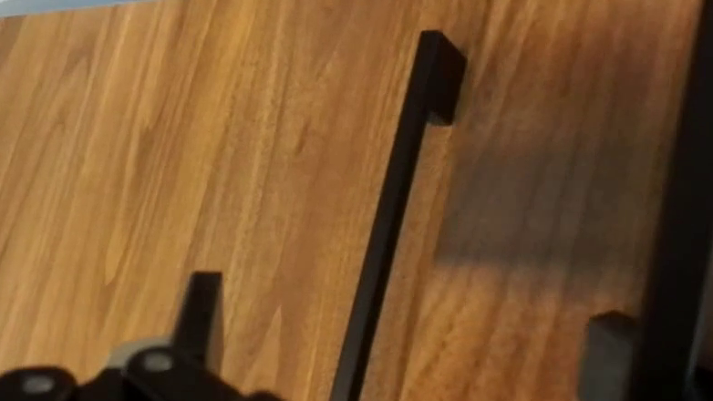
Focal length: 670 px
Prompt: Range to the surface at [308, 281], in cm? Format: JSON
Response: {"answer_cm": 33.5}

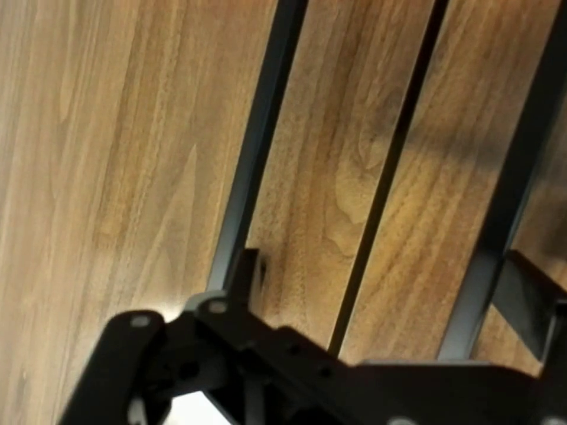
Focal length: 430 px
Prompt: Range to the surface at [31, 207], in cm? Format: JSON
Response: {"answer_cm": 34.8}

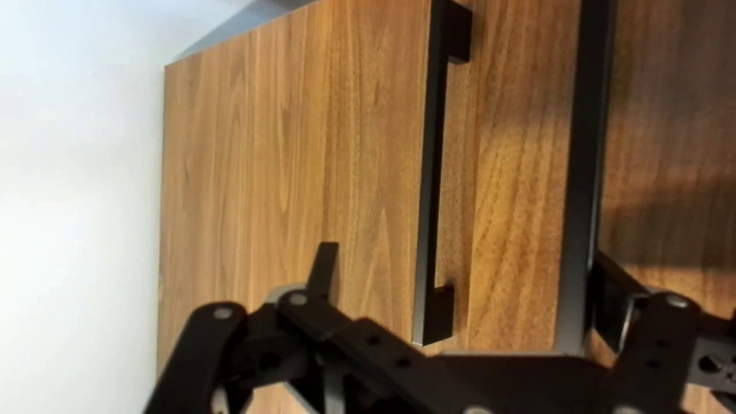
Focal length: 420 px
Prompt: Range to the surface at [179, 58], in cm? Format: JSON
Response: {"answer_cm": 66.4}

